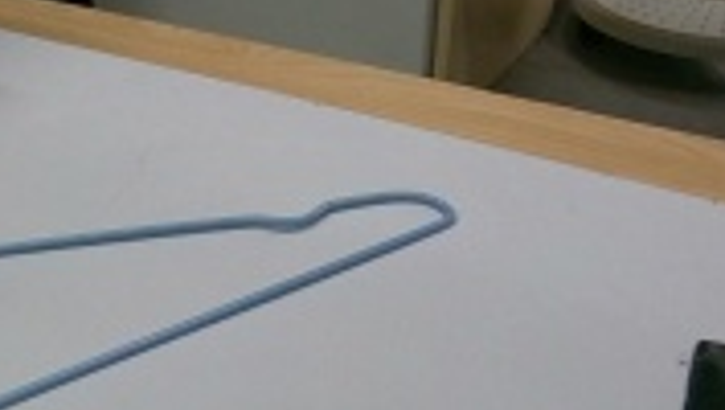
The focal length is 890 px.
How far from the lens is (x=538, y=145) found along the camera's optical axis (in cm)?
50.4

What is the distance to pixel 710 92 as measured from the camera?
6.171 feet

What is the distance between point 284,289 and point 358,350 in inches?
1.83

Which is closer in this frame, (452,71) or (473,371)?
(473,371)

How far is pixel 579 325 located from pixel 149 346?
16.3 centimetres

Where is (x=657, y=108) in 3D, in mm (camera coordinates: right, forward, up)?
(525, 1819, 168)

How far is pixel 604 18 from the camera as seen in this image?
1.944 meters

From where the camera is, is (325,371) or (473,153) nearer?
(325,371)

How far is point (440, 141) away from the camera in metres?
0.472

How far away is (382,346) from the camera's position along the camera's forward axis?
0.341m

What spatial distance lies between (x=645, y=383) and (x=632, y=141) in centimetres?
20.7

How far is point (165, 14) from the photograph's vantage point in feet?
5.952

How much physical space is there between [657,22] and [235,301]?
5.484ft

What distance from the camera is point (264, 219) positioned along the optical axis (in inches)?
15.95

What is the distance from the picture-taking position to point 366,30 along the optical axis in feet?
5.481

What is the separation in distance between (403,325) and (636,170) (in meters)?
0.187

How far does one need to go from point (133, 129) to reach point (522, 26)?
5.193 ft

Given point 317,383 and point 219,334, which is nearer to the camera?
point 317,383

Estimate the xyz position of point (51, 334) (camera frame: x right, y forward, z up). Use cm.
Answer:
(-12.3, 33.9, -5.1)

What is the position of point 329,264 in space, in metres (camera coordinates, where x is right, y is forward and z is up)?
(-0.014, 0.382, -0.025)

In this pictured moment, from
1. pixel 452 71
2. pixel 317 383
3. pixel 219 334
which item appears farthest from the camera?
pixel 452 71

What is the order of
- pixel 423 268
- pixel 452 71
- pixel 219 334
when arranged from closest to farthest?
pixel 219 334 < pixel 423 268 < pixel 452 71

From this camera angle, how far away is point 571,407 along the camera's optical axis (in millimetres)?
319
